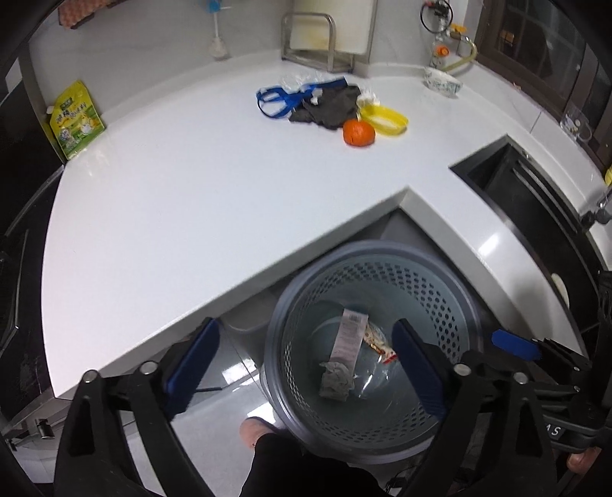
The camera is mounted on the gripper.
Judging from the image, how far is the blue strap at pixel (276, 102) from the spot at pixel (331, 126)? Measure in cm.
13.3 cm
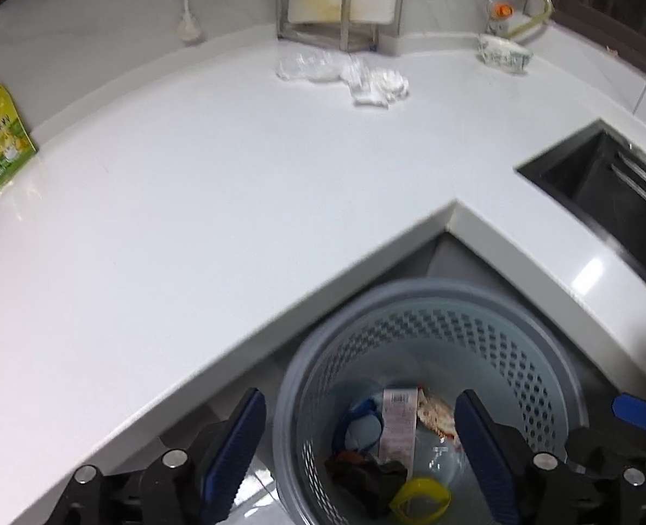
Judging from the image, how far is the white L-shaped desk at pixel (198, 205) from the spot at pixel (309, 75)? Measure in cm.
26.8 cm
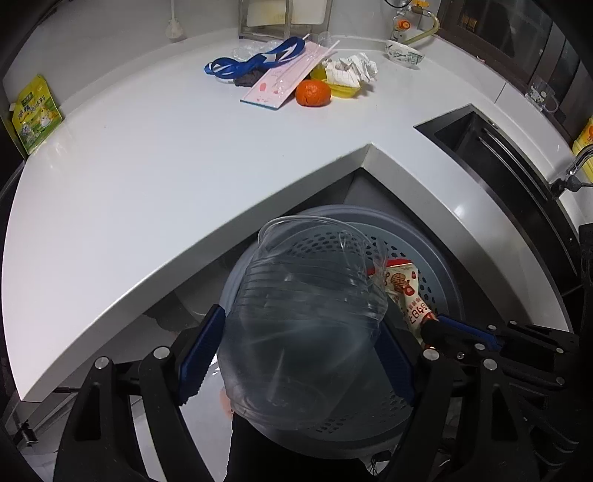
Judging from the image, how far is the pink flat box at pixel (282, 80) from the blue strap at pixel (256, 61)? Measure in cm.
6.1 cm
